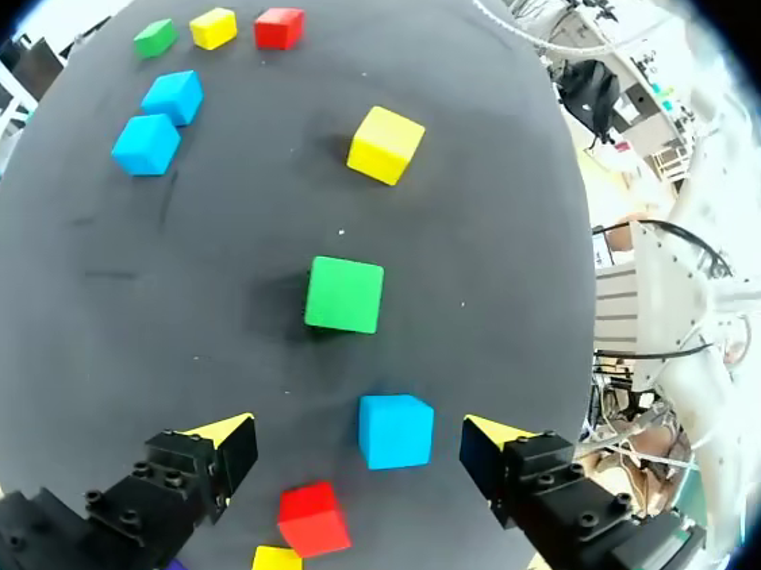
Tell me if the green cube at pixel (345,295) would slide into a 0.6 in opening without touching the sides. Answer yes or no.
no
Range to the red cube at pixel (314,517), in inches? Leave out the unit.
4.4
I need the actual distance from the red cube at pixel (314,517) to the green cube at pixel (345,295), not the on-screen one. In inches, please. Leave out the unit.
4.3
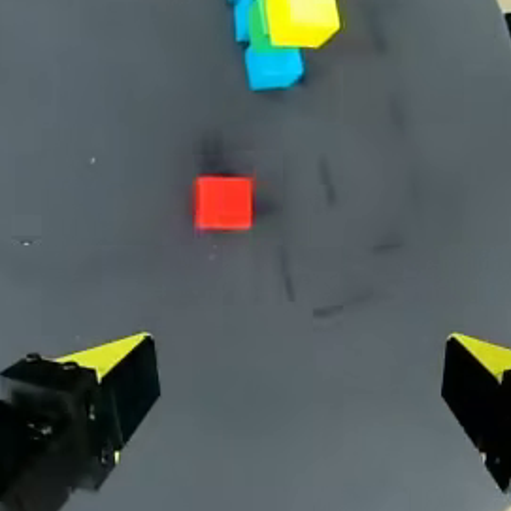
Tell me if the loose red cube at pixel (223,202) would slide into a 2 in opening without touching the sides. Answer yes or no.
yes
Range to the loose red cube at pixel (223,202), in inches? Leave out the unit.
9.0
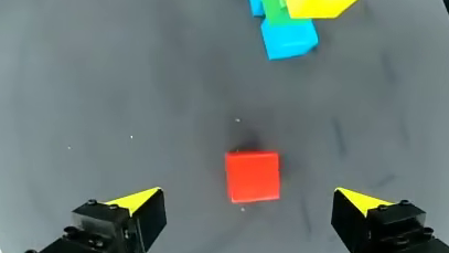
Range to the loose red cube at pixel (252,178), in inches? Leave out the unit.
5.4
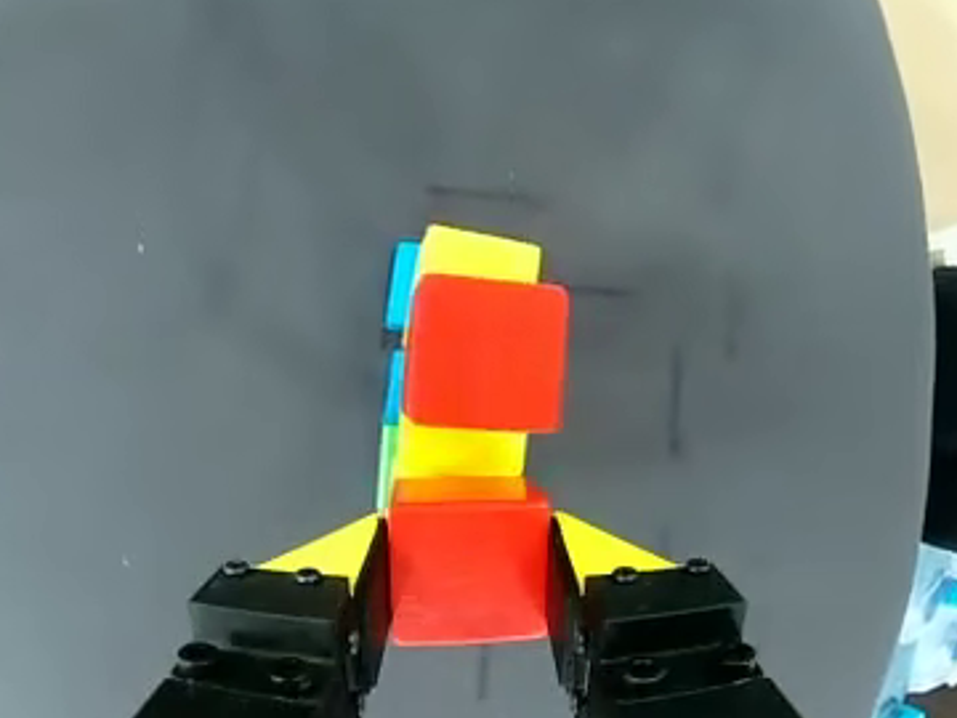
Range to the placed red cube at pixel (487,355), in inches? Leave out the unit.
4.3
